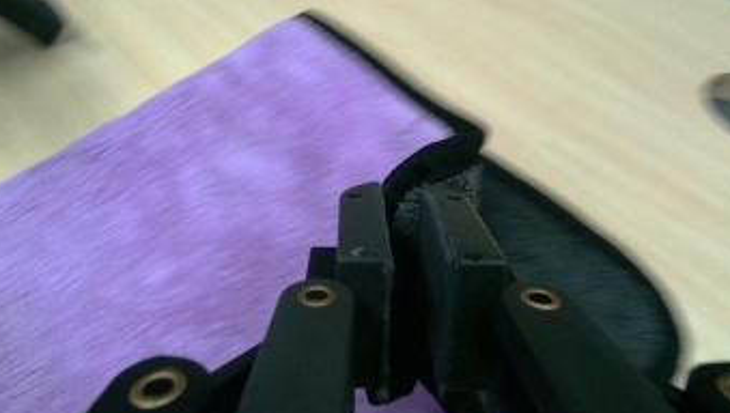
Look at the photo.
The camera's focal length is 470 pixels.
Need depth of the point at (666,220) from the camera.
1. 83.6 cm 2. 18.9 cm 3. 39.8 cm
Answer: 2. 18.9 cm
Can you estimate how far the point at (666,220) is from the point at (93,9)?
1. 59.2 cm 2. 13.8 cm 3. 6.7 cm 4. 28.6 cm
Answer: 4. 28.6 cm
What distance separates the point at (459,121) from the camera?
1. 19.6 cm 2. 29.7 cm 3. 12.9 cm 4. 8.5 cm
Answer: 1. 19.6 cm
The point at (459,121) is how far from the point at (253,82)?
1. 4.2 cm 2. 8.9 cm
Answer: 2. 8.9 cm
